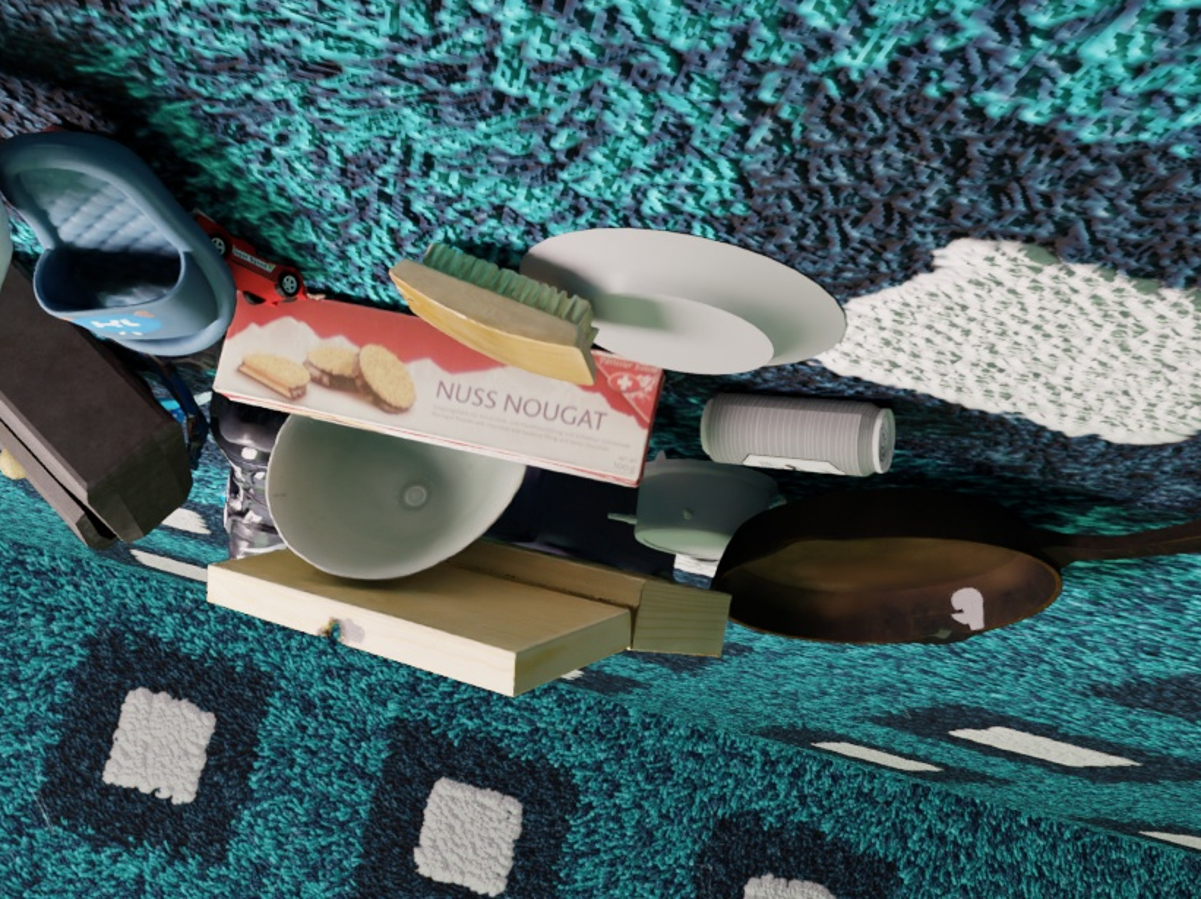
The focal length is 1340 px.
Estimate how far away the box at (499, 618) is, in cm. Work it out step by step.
Opposite edges: (271, 551), (720, 654)
True size across the line of sight ~ 30.4 cm
Size in pixels = sqrt((720 - 271)**2 + (654 - 551)**2) = 461 px
Distance = focal length * true size / size in pixels = 1340 * 30.4 / 461 = 88.4 cm
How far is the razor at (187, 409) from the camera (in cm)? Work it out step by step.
Opposite edges: (148, 355), (196, 466)
True size across the line of sight ~ 8.5 cm
Size in pixels = sqrt((196 - 148)**2 + (466 - 355)**2) = 121 px
Distance = focal length * true size / size in pixels = 1340 * 8.5 / 121 = 94.1 cm
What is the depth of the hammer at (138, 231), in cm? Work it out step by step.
Opposite edges: (14, 136), (205, 350)
True size across the line of sight ~ 18.1 cm
Size in pixels = sqrt((205 - 14)**2 + (350 - 136)**2) = 287 px
Distance = focal length * true size / size in pixels = 1340 * 18.1 / 287 = 84.5 cm
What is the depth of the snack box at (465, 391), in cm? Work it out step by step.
Opposite edges: (224, 337), (650, 428)
True size across the line of sight ~ 27.1 cm
Size in pixels = sqrt((650 - 224)**2 + (428 - 337)**2) = 436 px
Distance = focal length * true size / size in pixels = 1340 * 27.1 / 436 = 83.3 cm
